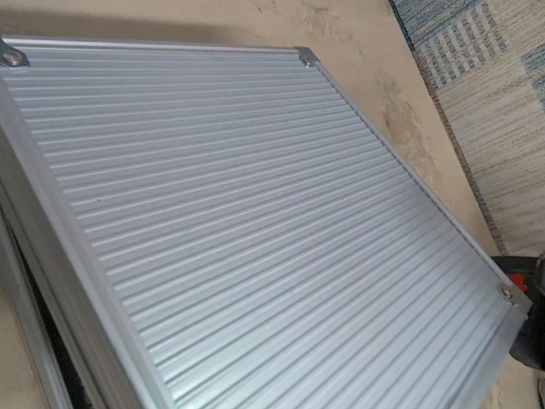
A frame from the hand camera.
**What is the depth value of the spot at (362, 94) in millimetres?**
437 mm

**Work out which of the spot at (388, 240) and the spot at (397, 345) is closer to the camera.**
The spot at (397, 345)

**Depth check: is the spot at (242, 28) in front of the spot at (435, 341) from the camera's point of view?**
No

**Guess how far the spot at (500, 349) is from the lens. Answer in millimetres.**
185 mm

**What's the distance to the spot at (361, 74) from the camera position in millimetres?**
451 mm

